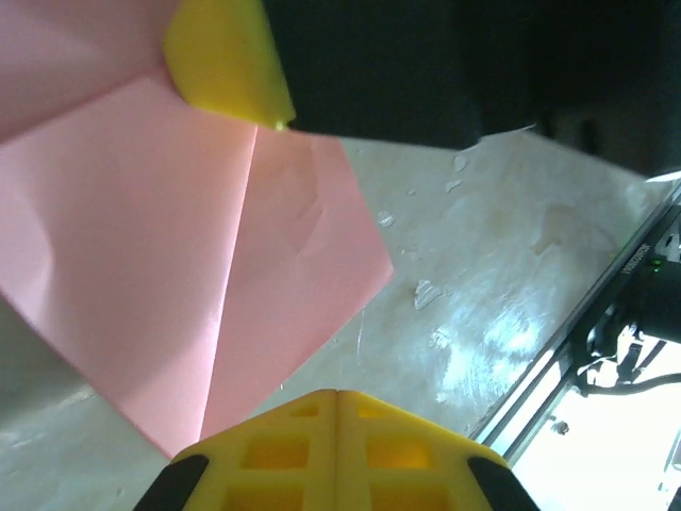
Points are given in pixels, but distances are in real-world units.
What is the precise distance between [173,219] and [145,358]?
0.125ft

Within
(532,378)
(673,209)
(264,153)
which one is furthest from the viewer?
(673,209)

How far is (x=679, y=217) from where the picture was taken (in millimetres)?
369

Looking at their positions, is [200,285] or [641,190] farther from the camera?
[641,190]

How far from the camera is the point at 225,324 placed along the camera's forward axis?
0.410ft

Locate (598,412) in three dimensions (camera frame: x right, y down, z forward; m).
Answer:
(0.229, 0.133, 0.358)

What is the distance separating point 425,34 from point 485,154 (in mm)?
133

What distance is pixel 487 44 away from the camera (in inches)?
2.70

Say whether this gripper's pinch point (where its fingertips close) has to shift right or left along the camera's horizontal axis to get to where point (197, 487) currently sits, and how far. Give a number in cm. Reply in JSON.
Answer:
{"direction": "left", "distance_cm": 1.9}

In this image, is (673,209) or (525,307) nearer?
(525,307)

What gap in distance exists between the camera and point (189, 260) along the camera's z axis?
11.5 cm

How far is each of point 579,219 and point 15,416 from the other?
29.0cm

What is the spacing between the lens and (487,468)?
61 millimetres

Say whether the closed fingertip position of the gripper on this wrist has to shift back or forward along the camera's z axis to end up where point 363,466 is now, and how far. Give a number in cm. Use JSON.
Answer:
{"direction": "back", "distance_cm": 3.2}

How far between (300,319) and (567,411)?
0.270 meters

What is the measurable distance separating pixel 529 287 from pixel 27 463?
234mm

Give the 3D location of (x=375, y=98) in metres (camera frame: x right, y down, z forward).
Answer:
(0.007, -0.029, 0.075)

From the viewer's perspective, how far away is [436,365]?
19.7 centimetres

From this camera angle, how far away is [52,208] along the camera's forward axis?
93 millimetres

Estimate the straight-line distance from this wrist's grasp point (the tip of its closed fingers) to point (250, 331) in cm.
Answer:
4.7

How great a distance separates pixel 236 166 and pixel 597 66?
0.285 ft

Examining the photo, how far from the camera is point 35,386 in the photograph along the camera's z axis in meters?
0.098

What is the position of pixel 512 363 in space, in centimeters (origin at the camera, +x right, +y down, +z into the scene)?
(10.5, 6.1, 24.4)

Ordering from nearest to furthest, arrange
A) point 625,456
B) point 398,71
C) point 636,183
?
point 398,71 → point 636,183 → point 625,456

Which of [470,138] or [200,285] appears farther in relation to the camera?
[200,285]

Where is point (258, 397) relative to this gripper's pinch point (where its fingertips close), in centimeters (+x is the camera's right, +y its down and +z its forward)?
(-2.6, 1.1, 4.4)

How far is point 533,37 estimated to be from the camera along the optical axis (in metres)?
0.073
